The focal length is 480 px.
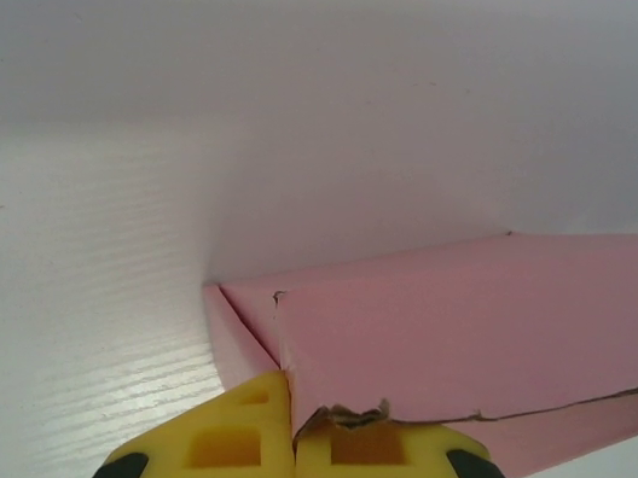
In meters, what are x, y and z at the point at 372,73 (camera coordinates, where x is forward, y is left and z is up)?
(0.198, -0.023, 0.070)

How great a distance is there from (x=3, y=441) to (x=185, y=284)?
0.296ft

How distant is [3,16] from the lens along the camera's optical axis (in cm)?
14.9

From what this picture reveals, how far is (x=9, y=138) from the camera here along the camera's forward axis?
157 mm

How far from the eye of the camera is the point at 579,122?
0.24m

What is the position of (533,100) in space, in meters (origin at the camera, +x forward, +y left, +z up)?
(0.228, -0.102, 0.066)

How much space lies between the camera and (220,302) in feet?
0.63

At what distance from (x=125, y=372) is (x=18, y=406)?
0.131 feet

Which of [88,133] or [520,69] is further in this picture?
[520,69]

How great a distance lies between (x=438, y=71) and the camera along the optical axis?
0.683ft

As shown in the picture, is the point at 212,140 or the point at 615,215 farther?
the point at 615,215

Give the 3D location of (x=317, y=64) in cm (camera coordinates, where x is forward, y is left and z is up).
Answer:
(18.9, 0.1, 7.1)

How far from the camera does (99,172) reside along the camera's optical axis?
16.9 cm

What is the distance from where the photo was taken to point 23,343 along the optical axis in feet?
0.56

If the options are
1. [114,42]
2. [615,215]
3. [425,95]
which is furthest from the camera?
[615,215]

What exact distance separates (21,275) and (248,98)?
107mm

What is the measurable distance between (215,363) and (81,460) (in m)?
0.06

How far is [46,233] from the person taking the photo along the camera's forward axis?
167 millimetres

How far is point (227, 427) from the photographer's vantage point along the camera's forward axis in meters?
0.07

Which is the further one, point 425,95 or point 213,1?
point 425,95

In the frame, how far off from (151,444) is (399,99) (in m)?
0.17

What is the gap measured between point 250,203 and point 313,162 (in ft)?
0.10

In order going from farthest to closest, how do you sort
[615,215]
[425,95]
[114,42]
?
[615,215], [425,95], [114,42]
